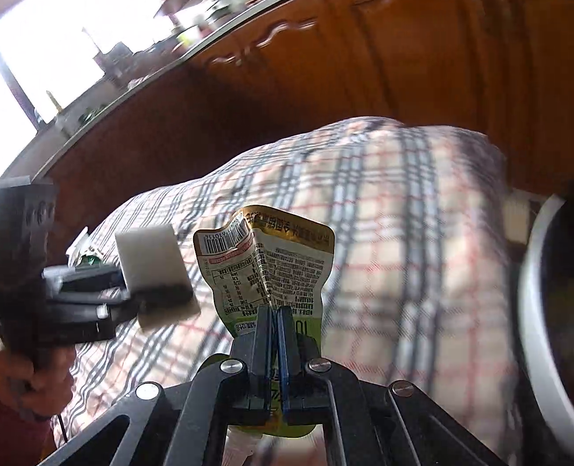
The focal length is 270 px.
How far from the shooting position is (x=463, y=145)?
25.3 cm

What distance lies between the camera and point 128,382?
220mm

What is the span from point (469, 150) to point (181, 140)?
129.9 cm

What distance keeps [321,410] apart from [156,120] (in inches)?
54.68

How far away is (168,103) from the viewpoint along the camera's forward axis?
45.44 inches

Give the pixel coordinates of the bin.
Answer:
(538,327)

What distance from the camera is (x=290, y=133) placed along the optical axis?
1151 mm

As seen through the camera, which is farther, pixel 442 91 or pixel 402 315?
pixel 442 91

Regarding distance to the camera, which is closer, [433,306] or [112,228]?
[433,306]

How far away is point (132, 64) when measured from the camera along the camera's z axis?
1.20 metres

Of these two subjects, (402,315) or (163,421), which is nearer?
(163,421)

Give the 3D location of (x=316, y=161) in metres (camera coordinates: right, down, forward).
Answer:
(0.038, -0.090, 0.337)

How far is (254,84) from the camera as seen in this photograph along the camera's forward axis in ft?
3.39

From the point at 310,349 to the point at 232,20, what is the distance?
1.13 m

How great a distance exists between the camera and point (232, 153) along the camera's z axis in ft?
4.74

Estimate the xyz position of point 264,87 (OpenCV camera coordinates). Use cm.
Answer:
(-8.4, -60.3, 101.7)

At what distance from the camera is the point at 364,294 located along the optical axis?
189mm

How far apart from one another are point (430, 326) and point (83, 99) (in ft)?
5.96
